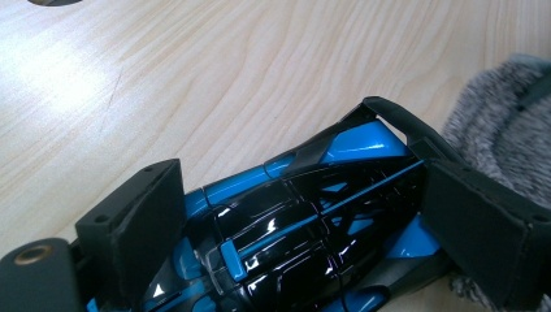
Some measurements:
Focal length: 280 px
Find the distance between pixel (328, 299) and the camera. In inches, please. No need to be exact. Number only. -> 3
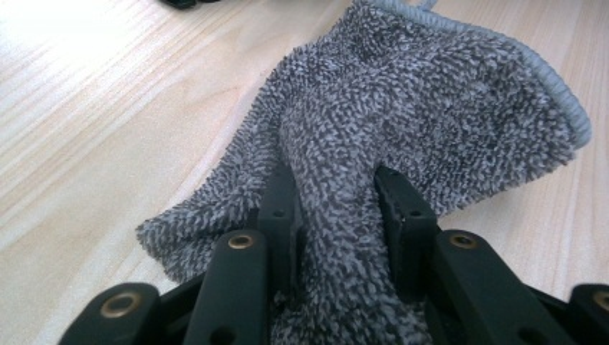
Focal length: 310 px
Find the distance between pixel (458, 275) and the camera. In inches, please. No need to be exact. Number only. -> 2
